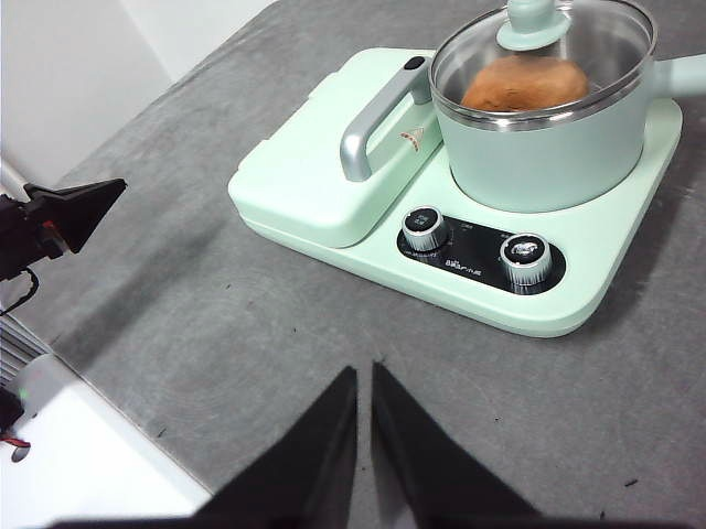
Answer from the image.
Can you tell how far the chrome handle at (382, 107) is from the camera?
41.8 cm, roughly.

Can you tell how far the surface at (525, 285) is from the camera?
34.5 cm, roughly.

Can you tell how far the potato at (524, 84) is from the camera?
35.6 cm, roughly.

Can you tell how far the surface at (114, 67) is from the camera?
144.5 cm, roughly.

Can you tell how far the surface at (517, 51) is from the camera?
36.8 cm, roughly.

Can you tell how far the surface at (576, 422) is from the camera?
33.3 cm, roughly.

